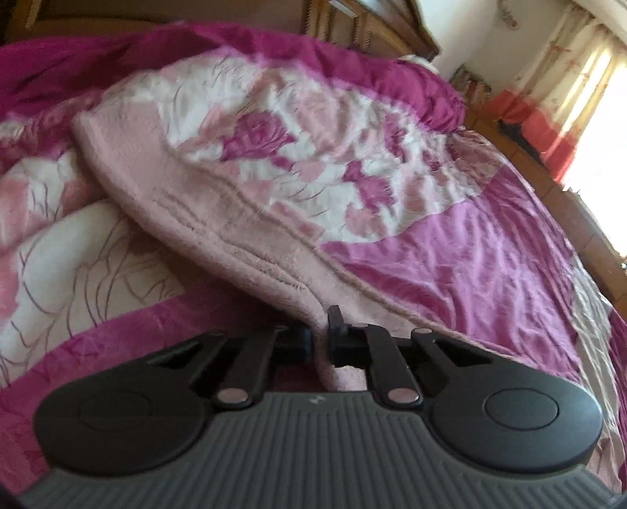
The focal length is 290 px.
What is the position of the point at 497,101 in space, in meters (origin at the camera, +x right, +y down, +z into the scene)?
(1.473, -1.129, 1.845)

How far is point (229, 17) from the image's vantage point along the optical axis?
1.629 ft

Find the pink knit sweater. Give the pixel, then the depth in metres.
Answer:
(234,243), 0.168 metres

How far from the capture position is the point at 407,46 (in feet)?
3.973

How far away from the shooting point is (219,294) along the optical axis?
0.495 feet

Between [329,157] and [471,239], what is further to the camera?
[471,239]

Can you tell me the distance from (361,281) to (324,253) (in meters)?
0.035

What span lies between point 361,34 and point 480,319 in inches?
39.86

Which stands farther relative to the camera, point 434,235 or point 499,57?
point 499,57

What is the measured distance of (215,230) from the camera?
0.165 metres

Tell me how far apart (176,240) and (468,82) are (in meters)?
2.645

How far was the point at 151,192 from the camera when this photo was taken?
16.0 centimetres

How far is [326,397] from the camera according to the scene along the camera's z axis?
59 millimetres

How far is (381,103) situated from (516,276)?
0.422 metres

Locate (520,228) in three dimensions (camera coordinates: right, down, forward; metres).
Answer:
(0.556, -0.031, 0.659)

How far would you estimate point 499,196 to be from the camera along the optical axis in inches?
30.41

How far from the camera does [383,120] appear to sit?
1.695 ft

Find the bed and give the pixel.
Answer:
[450,255]

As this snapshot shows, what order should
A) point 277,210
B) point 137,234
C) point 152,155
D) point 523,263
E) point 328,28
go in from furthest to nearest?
point 328,28 → point 523,263 → point 277,210 → point 152,155 → point 137,234
